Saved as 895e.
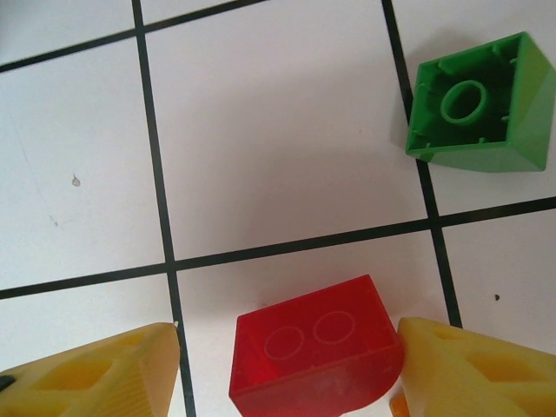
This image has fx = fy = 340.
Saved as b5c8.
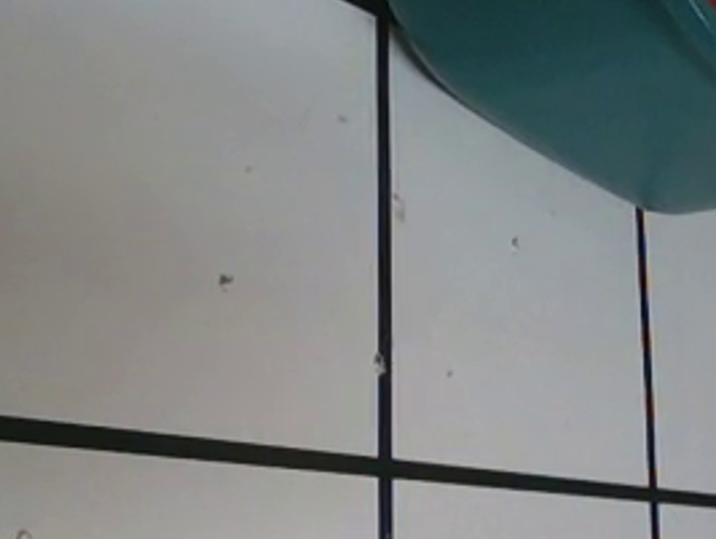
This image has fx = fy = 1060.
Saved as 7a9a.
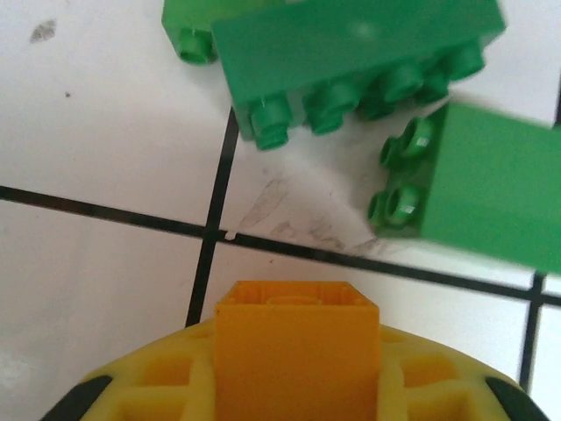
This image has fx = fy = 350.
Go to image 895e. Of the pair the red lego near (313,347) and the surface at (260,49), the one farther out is the surface at (260,49).
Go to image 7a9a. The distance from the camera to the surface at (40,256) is 10.0cm.
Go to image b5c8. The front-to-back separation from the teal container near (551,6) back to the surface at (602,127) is 3.2cm.
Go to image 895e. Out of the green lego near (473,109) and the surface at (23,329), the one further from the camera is the surface at (23,329).
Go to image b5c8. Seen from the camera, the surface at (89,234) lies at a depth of 17.5cm.
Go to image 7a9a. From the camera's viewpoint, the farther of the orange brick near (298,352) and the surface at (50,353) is the surface at (50,353).
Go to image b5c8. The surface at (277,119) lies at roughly 21.1cm from the camera.
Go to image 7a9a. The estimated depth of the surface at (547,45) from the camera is 10.9cm.
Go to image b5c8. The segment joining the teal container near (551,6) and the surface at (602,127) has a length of 4.1cm.
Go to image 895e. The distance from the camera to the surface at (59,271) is 14.2cm.
